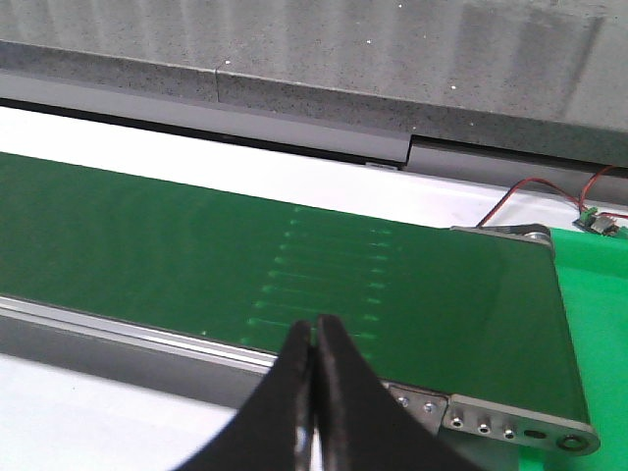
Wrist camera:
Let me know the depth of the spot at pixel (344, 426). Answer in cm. 7 cm
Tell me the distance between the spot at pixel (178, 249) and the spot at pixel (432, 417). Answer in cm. 21 cm
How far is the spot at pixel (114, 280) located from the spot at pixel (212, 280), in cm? 7 cm
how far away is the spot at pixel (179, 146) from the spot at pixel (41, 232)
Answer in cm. 26 cm
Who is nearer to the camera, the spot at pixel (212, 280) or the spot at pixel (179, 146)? the spot at pixel (212, 280)
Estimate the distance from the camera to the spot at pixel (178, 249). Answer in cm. 36 cm
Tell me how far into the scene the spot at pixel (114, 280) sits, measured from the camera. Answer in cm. 33 cm
